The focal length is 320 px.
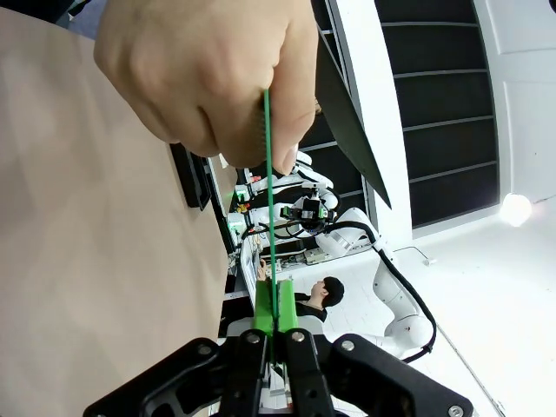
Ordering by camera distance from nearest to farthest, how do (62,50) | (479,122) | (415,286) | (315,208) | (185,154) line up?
(62,50)
(185,154)
(315,208)
(415,286)
(479,122)

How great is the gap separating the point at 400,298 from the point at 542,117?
5.029 metres

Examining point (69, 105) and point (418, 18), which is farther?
point (418, 18)

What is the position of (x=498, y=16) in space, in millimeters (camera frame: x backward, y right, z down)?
(-3704, 3847, -3437)

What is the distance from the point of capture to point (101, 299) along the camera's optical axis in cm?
27.2

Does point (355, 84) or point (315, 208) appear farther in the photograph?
point (355, 84)

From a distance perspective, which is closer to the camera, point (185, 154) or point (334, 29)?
point (185, 154)

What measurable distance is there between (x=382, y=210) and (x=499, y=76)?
135.15 inches

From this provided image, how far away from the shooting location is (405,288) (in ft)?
3.008

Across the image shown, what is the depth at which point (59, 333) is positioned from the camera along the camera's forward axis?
19.5cm

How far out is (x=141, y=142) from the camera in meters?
0.471

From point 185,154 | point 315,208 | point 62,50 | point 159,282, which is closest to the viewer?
point 62,50

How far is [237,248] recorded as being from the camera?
6.573ft

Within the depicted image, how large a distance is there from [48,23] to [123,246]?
276 mm

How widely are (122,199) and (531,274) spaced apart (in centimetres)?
496.9

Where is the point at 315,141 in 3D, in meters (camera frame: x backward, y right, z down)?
(-4.752, 0.590, -1.112)

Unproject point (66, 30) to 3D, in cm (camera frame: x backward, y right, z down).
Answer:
(-26.0, -24.4, -21.1)

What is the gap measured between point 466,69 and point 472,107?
707 millimetres

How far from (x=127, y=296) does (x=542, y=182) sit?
5905 mm

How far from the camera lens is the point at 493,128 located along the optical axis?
191.16 inches

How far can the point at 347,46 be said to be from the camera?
408.2 centimetres

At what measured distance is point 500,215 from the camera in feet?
16.692

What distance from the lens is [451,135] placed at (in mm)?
4833
